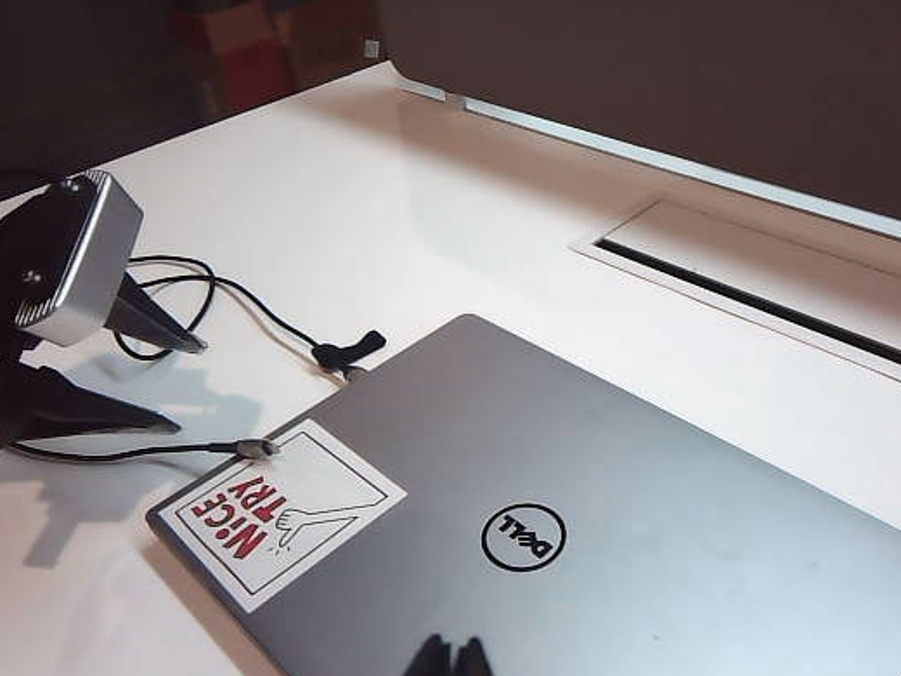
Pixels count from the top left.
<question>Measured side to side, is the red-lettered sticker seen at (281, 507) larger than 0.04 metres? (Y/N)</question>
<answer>Y</answer>
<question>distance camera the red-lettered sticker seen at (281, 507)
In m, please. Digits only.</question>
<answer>0.397</answer>
